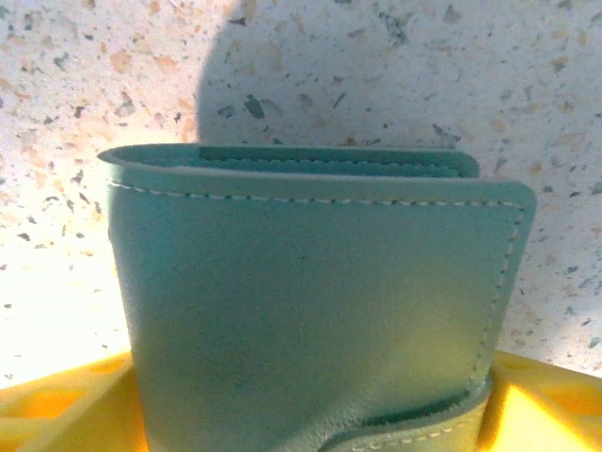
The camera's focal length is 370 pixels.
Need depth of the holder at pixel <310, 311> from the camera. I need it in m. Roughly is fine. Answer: About 0.06 m.
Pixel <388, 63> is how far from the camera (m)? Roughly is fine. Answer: About 0.07 m.
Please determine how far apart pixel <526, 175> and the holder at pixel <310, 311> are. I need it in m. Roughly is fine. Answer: About 0.06 m.
